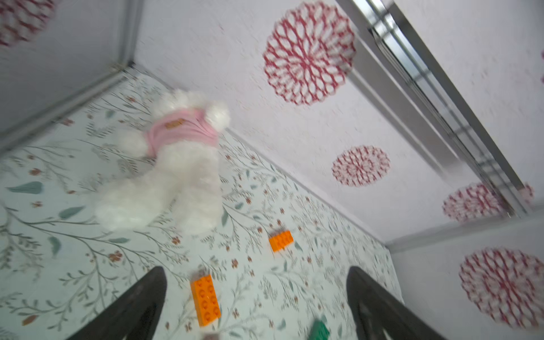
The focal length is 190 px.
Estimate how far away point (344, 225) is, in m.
0.713
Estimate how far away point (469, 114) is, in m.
0.429
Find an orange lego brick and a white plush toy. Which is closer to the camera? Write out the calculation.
Orange lego brick: pixel (208, 312), depth ≈ 31.1 cm
White plush toy: pixel (180, 139), depth ≈ 35.1 cm
Comparison: 31.1 < 35.1
Answer: orange lego brick
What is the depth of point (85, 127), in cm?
35.3
